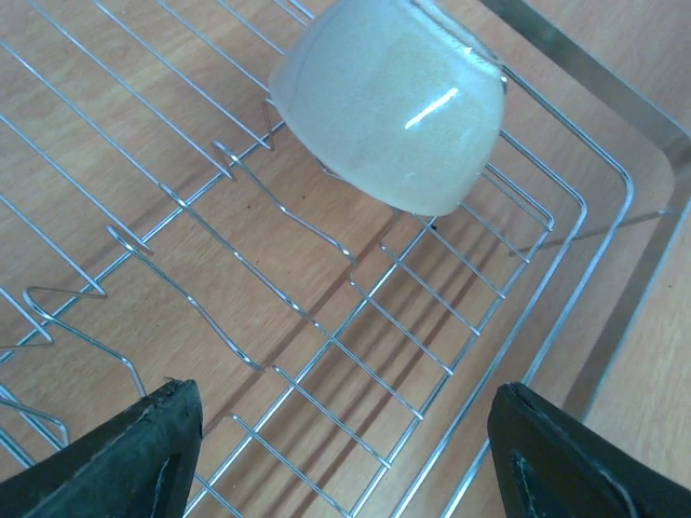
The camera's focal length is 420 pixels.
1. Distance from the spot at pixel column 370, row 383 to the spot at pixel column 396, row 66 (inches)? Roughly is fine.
7
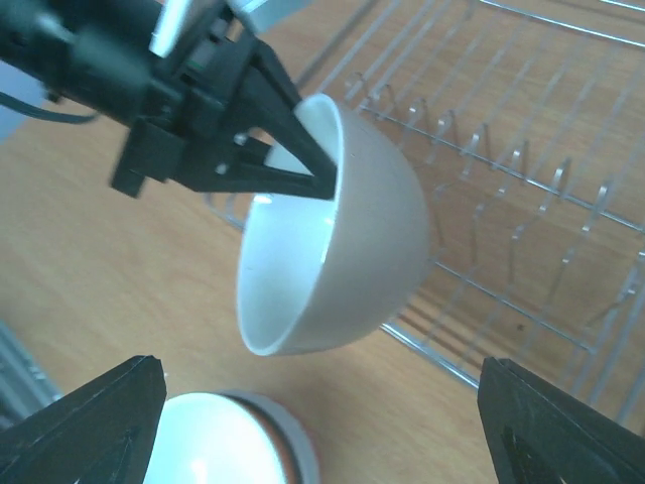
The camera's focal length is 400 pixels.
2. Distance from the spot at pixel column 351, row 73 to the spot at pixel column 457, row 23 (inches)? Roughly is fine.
5
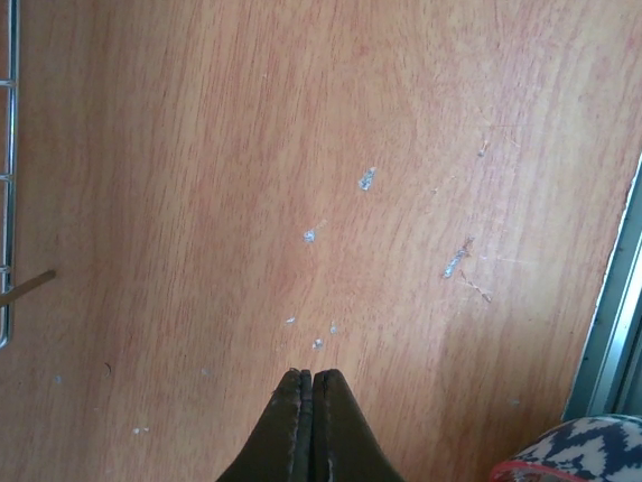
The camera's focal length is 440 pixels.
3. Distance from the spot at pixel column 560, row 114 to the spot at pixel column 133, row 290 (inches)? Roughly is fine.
7
